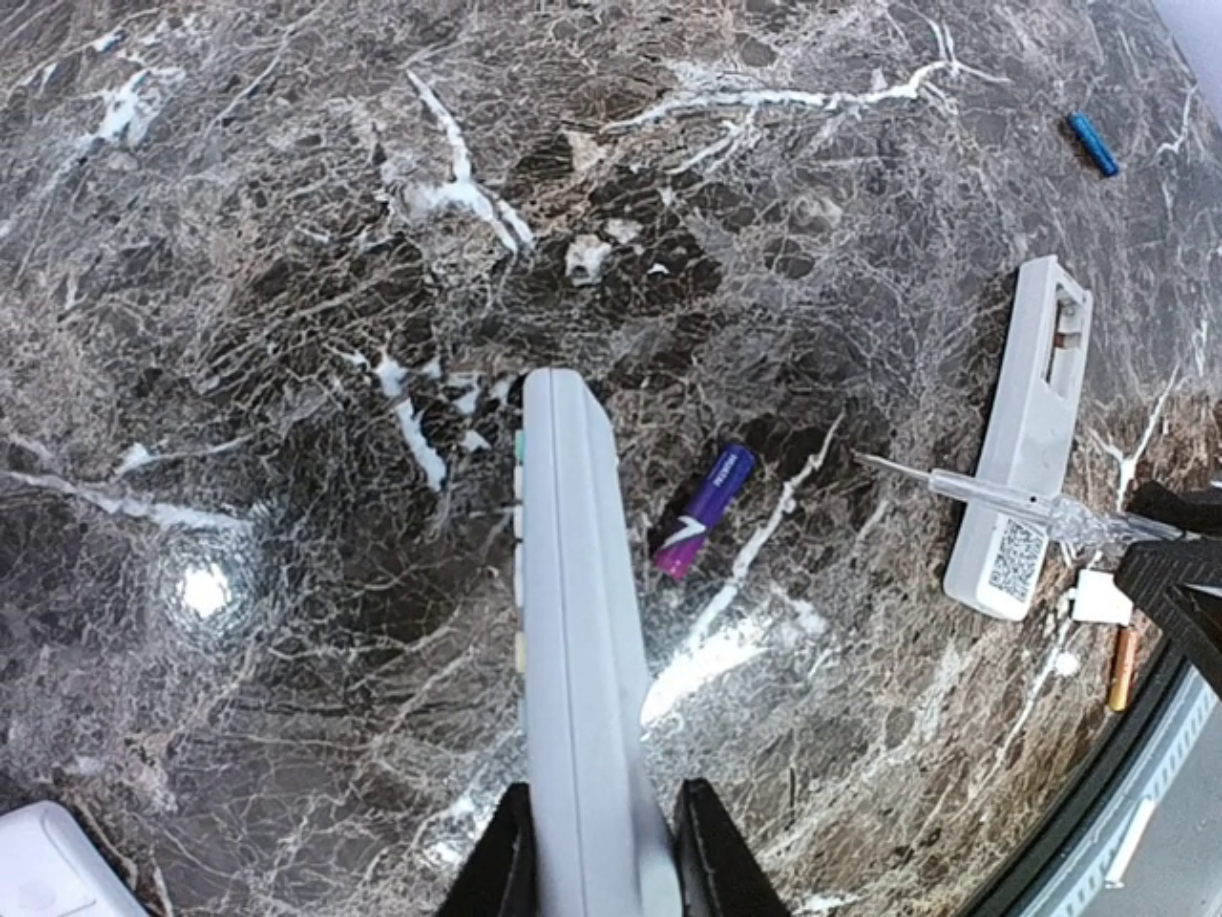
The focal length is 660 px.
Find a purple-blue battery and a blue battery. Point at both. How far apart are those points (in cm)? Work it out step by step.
Purple-blue battery: pixel (722, 482), depth ~ 18.7 cm
Blue battery: pixel (1079, 123), depth ~ 25.1 cm
Difference across the image ~ 29.0 cm
Depth difference = 25.1 - 18.7 = 6.4 cm
Total distance = sqrt(difference across the image**2 + depth difference**2) = sqrt(29.0**2 + 6.4**2) = 29.7 cm
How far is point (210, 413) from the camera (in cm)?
16.0
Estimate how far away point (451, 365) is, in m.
0.178
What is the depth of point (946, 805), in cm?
22.4
